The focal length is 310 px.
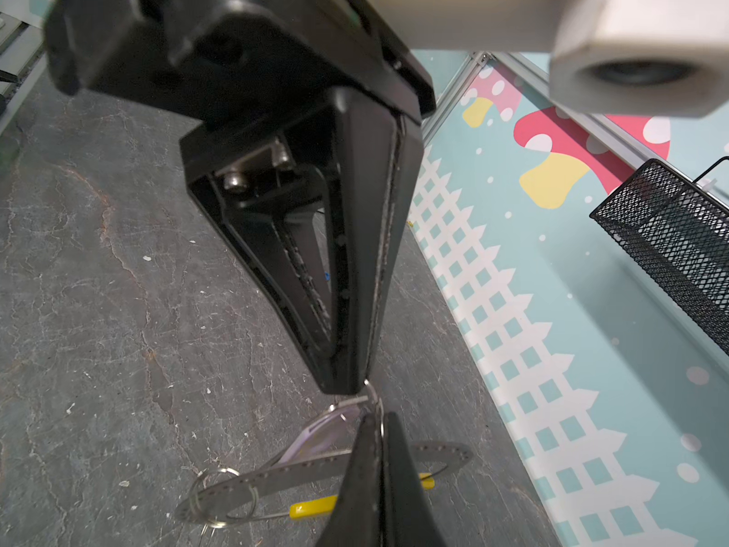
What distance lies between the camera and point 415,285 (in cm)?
66.8

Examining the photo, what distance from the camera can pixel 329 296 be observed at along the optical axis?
11.4 centimetres

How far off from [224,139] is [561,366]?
0.618 meters

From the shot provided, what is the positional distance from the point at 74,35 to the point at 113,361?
0.327 m

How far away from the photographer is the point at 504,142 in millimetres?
667

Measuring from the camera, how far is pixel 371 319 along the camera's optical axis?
0.092 metres

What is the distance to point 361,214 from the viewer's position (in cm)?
7.8

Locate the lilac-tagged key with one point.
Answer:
[319, 438]

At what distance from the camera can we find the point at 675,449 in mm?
404

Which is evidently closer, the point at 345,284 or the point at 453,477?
the point at 345,284

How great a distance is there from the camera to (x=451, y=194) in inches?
30.31

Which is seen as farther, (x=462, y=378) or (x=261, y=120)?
(x=462, y=378)

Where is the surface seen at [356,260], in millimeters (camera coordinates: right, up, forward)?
(-2, 4, 82)

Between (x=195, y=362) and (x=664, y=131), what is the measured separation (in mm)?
727

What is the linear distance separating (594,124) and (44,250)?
2.531ft

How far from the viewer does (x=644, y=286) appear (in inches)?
17.70

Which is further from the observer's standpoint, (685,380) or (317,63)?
(685,380)

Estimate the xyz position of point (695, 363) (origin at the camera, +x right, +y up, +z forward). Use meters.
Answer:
(0.454, -0.115, 0.396)
